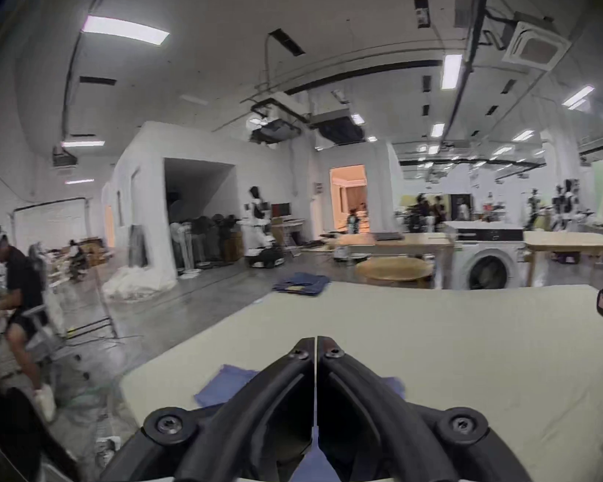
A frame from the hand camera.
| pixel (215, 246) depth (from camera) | 4.8 metres |
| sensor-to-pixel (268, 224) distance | 4.0 metres |
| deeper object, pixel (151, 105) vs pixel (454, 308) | pixel (151, 105) |
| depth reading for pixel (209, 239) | 4.8 metres |
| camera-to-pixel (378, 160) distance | 5.7 metres |
